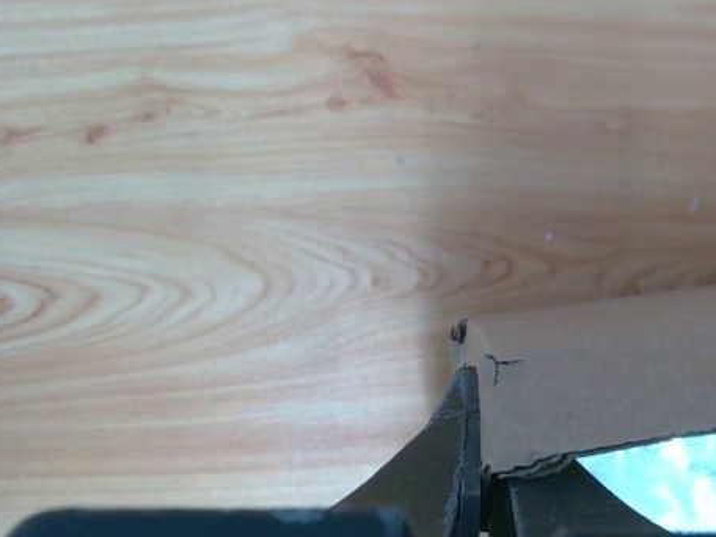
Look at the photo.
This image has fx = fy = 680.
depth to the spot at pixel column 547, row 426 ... 9.3 centimeters.
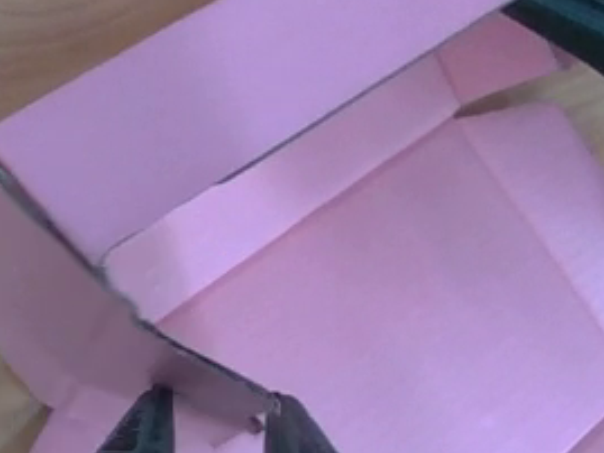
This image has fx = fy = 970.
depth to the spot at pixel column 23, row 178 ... 11.6 centimeters.
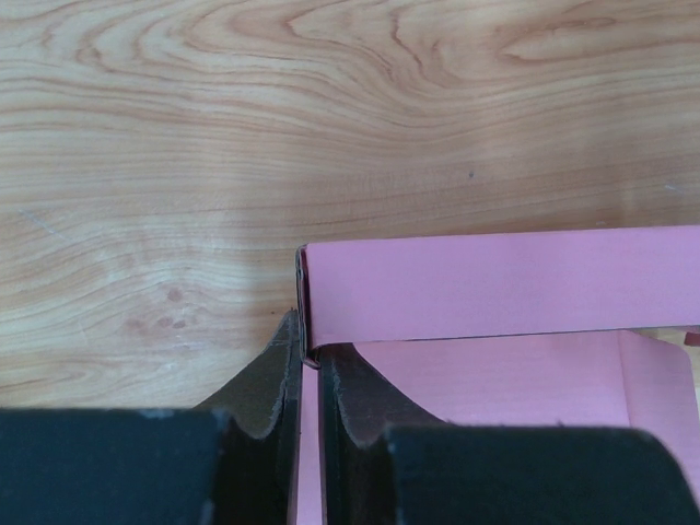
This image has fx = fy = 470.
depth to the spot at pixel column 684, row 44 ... 19.9 centimeters.
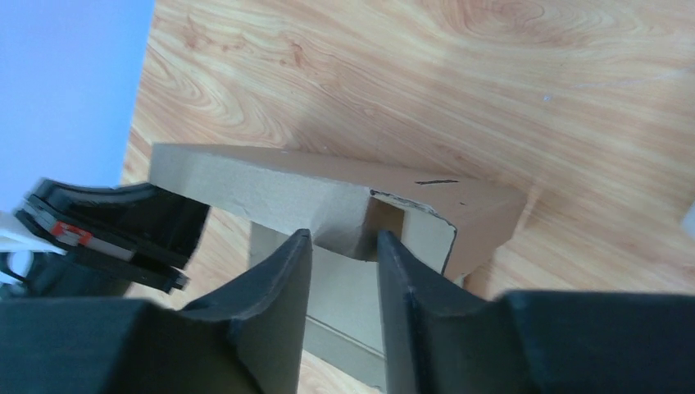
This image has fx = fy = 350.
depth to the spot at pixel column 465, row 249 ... 14.6 centimeters.
